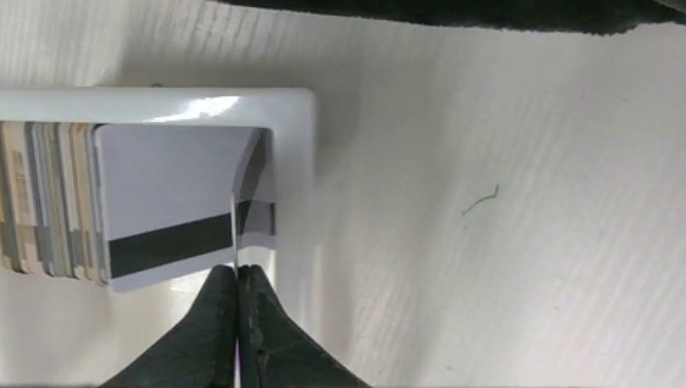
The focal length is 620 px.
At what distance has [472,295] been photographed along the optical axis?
0.827 ft

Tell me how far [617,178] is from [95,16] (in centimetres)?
20.5

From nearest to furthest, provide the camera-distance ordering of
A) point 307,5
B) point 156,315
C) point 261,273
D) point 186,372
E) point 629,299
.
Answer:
1. point 186,372
2. point 261,273
3. point 307,5
4. point 629,299
5. point 156,315

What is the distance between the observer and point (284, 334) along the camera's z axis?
0.319 ft

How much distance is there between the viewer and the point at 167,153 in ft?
0.580

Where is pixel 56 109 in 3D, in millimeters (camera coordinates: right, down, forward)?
(-84, -25, 172)

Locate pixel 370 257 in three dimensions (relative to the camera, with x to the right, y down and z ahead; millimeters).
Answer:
(10, 26, 254)

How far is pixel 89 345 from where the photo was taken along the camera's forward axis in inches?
10.11

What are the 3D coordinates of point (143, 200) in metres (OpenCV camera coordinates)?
(-0.060, 0.002, 0.179)

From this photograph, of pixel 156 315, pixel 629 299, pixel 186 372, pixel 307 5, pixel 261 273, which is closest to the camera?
pixel 186 372

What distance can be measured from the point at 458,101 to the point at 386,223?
53 mm

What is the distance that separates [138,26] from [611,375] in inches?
8.98

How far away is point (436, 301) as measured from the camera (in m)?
0.255

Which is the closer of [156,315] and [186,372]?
[186,372]

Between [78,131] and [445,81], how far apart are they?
0.421 feet

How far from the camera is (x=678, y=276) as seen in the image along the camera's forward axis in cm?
23.9

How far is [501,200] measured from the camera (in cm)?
24.0

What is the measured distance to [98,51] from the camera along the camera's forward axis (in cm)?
24.5

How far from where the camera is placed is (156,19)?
9.39 inches

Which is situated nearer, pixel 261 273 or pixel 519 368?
pixel 261 273

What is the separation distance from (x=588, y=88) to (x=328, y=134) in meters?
0.090

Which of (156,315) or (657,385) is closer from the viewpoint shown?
(657,385)

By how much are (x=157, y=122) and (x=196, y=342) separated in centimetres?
9.3
